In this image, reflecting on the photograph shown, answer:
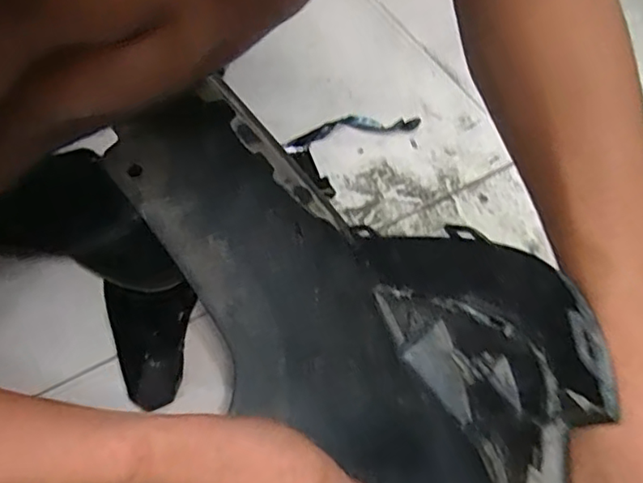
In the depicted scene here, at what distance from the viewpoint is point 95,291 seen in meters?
0.551

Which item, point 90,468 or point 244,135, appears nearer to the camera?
point 90,468

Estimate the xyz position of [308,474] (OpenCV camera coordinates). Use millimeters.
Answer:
(-6, 115, 293)

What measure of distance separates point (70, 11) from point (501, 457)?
0.324 meters

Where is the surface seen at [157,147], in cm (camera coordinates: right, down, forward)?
(-14.9, -8.5, 53.9)

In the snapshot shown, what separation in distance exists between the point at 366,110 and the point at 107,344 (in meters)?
0.376

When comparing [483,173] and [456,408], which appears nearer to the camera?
[456,408]

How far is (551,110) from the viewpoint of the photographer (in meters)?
0.288

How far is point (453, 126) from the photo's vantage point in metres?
0.683

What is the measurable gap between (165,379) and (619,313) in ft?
1.174

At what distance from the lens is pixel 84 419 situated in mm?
291

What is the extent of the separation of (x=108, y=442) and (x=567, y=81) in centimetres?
28.2

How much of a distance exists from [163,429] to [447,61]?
1.932ft

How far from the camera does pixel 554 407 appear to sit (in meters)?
0.287

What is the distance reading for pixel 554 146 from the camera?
0.943 feet

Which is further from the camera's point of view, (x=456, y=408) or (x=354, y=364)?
(x=354, y=364)

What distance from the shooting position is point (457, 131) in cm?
67.8

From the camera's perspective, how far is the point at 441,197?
628 millimetres

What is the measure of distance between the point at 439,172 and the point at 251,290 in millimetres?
261

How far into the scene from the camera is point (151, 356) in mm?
507

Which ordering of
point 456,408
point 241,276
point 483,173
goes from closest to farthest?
point 456,408 → point 241,276 → point 483,173

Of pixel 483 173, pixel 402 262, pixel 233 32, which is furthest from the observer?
pixel 483 173

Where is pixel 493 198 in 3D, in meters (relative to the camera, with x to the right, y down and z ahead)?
(0.181, -0.045, 0.625)
